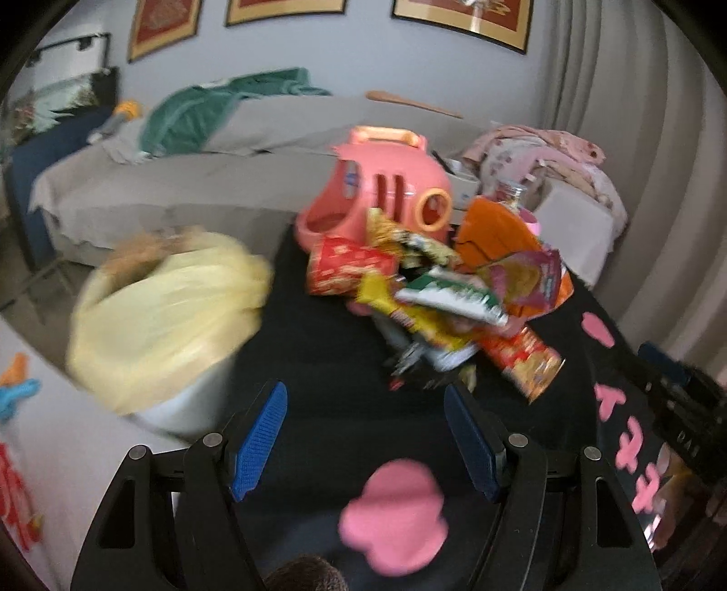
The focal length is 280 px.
1. Checking: how far is the point at (x=535, y=264) from the point at (x=527, y=439) in m?
0.221
2. Checking: how far is the point at (x=411, y=201) from the point at (x=431, y=519) in m?
0.313
3. Checking: how far is the point at (x=233, y=494) from the point at (x=362, y=458) in m?
0.142
4. In this picture, how far from the camera is the point at (x=527, y=439) in m?
0.068
5. Figure out whether the point at (x=233, y=494) or the point at (x=535, y=264) is nearer the camera.
point at (x=233, y=494)
6. What's the depth to the point at (x=411, y=201) in m?
0.306
